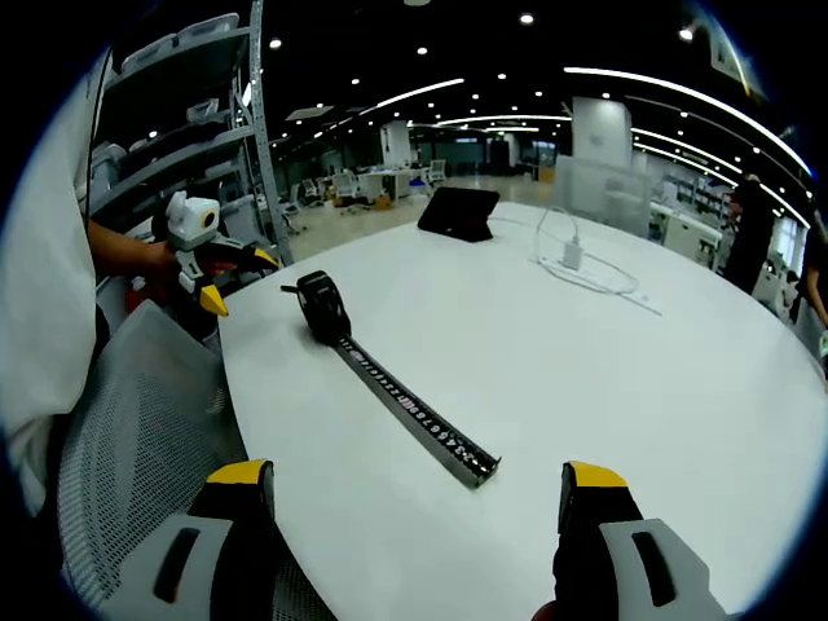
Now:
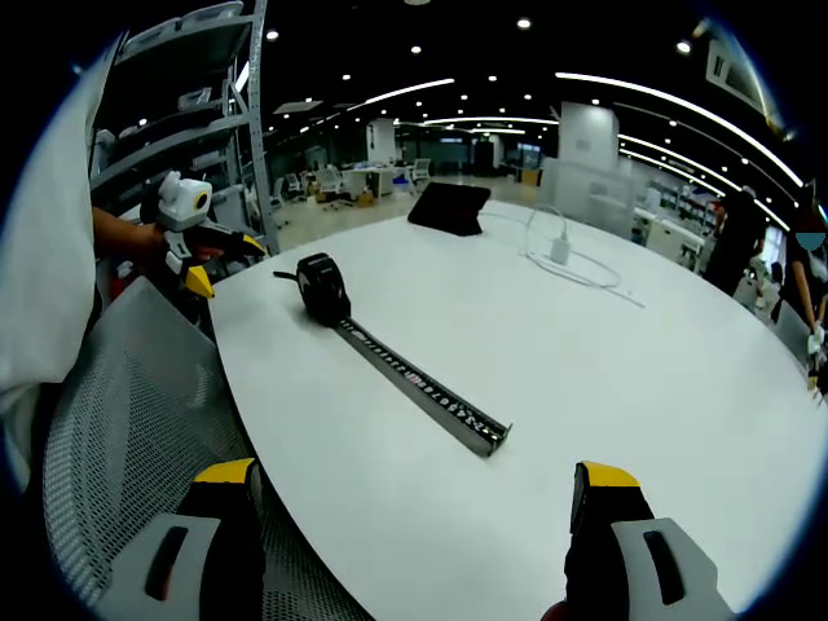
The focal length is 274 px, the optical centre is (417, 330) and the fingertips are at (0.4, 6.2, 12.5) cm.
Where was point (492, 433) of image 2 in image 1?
[481, 464]
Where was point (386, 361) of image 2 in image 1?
[381, 384]
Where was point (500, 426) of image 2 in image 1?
[489, 458]
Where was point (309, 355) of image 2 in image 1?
[310, 373]
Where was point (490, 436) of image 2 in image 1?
[480, 468]
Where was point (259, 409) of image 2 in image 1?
[261, 430]
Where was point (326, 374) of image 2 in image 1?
[323, 395]
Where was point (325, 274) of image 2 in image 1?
[321, 294]
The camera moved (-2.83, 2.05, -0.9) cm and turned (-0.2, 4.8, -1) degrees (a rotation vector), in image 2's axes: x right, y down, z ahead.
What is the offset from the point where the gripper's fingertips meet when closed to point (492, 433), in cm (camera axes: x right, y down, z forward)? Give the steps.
Same point in image 1: (481, 464)
Lens distortion: small
With the camera's turn undone = (481, 464) rotated by (0.2, -4.8, 1) degrees = (455, 462)
Parallax in x = 455 − 492 = -37 px
Pixels from centre = 455 − 417 = 38 px
Depth = (focal length × move right − pixels from centre × move ahead) / parallax = (274 × (-2.83) − 38 × (-0.9)) / (-37) = (-775.42 − (-34.2)) / (-37) = -741.22 / (-37) = 20.0 cm
Right of the camera ≈ 5.9 cm
Down from the camera ≈ 8.1 cm
Offset = (right, down, depth) − fingertips = (5.9, 8.1, 20.0) − (0.4, 6.2, 12.5) = (5.5, 1.9, 7.5) cm
Between the fingers? no
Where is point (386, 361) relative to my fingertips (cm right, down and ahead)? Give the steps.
Same point in image 1: (381, 384)
Lens distortion: small
With the camera's turn undone = (381, 384) rotated by (0.2, -4.8, 1) degrees = (356, 383)
Parallax in x = 356 − 386 = -30 px
Pixels from centre = 356 − 417 = -61 px
Depth = (focal length × move right − pixels from centre × move ahead) / parallax = (274 × (-2.83) − (-61) × (-0.9)) / (-30) = (-775.42 − 54.9) / (-30) = -830.32 / (-30) = 27.7 cm
Right of the camera = (x − centre x) × depth / focal length = (386 − 417) × 27.7 / 274 = -3.1 cm
Down from the camera = (y − centre y) × depth / focal length = (361 − 330) × 27.7 / 274 = 3.1 cm
Offset = (right, down, depth) − fingertips = (-3.1, 3.1, 27.7) − (0.4, 6.2, 12.5) = (-3.5, -3.1, 15.2) cm
Between the fingers? no
